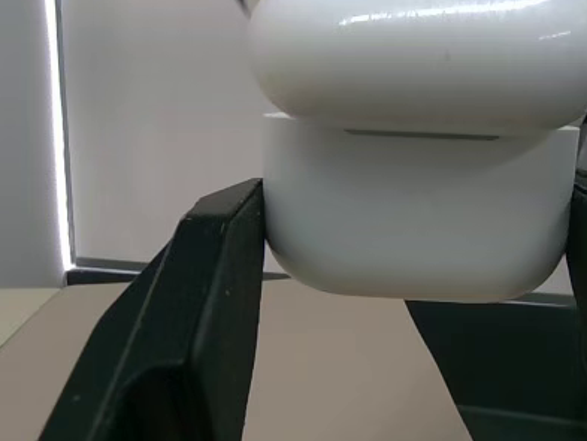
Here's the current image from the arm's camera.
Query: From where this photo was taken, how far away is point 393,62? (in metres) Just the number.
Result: 0.07
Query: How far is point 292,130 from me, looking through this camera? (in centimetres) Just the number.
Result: 9
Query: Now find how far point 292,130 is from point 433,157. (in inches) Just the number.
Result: 1
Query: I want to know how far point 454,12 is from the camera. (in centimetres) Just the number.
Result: 7
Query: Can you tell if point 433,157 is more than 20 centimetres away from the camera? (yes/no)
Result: No
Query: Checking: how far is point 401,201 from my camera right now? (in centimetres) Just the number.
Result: 9
